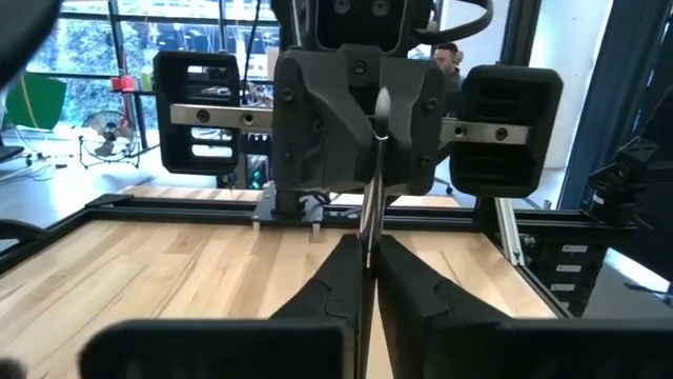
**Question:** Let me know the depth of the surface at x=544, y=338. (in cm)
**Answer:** 3.5 cm

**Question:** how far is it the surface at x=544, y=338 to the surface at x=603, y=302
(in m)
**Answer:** 2.357 m

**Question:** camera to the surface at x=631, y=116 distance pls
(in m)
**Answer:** 2.145 m

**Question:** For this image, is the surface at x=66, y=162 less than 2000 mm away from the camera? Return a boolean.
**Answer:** false

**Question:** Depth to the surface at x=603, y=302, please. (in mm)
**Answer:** 1830 mm

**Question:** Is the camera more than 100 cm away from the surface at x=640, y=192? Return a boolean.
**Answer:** false

